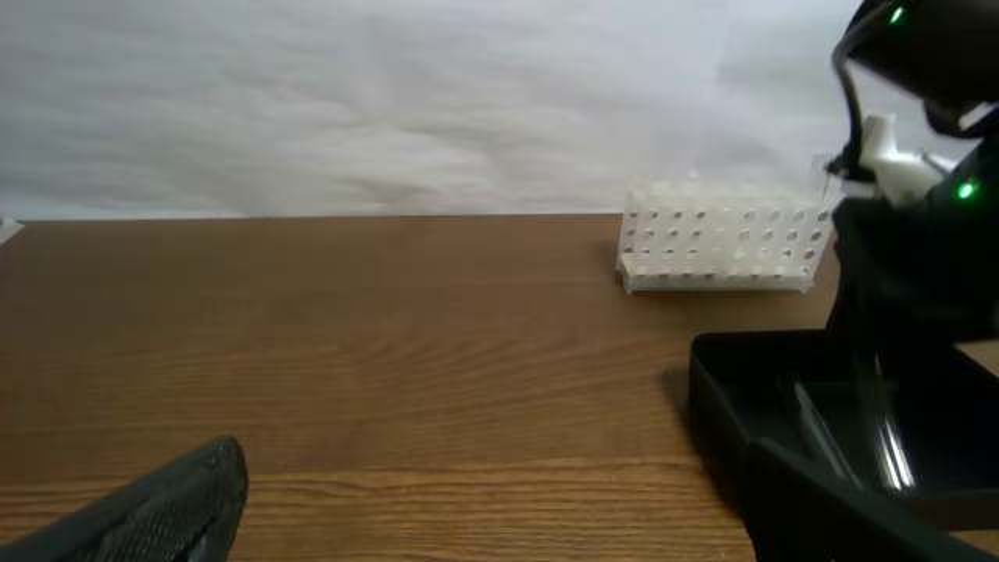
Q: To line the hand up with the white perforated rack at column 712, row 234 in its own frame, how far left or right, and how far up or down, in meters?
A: right: 0.192, then down: 0.089
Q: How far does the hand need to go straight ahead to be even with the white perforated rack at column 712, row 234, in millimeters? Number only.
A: 363
